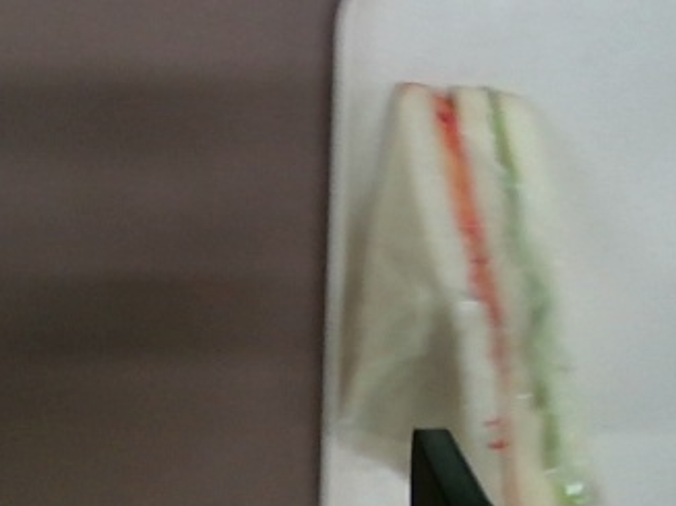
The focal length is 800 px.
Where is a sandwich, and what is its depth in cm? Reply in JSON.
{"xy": [455, 350], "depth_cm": 27.0}
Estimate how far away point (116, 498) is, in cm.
34.6
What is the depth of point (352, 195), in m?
0.310
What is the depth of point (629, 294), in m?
0.315
